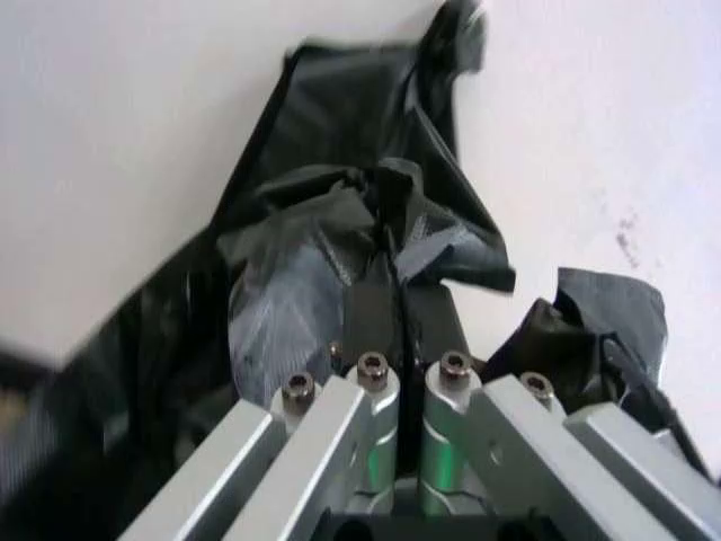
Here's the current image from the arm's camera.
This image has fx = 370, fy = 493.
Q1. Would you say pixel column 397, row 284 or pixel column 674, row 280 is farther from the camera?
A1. pixel column 674, row 280

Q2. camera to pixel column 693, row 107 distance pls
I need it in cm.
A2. roughly 60.9 centimetres

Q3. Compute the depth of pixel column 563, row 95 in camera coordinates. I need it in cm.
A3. roughly 52.8 centimetres

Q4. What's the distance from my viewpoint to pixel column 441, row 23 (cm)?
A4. roughly 41.7 centimetres

